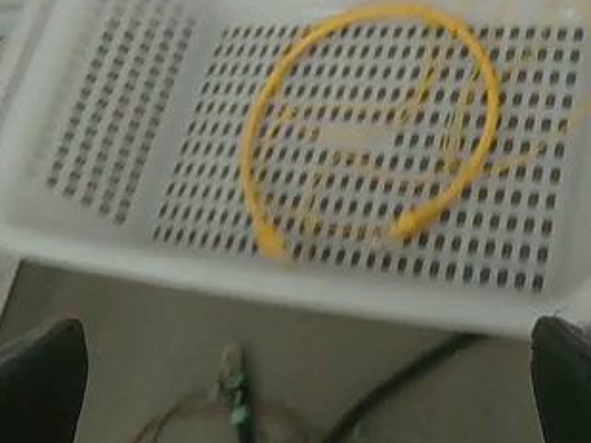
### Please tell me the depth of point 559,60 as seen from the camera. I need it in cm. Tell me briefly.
44.7 centimetres, roughly.

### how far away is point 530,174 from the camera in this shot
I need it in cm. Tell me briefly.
41.8 centimetres, roughly.

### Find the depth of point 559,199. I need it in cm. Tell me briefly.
Somewhere near 40.5 centimetres.

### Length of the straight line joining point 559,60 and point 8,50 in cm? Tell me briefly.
About 34.1 centimetres apart.

